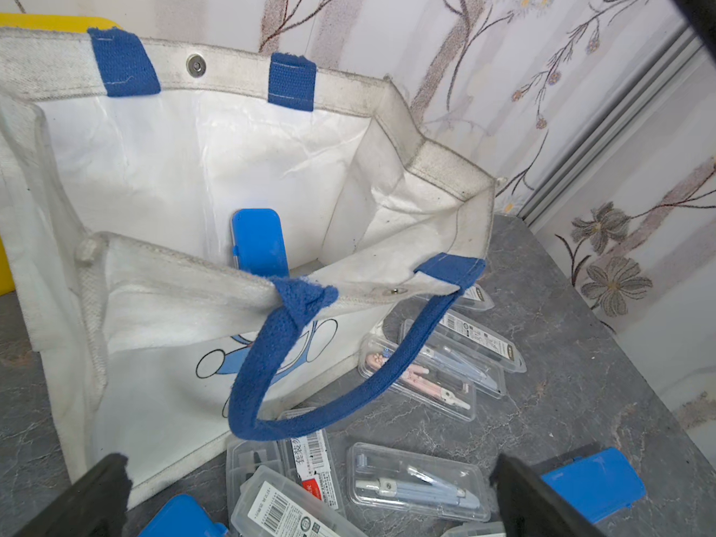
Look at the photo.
The axial distance from the jaws to the solid blue plastic compass case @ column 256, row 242 is 246 millimeters.
Horizontally, the solid blue plastic compass case is offset from the gripper to the left.
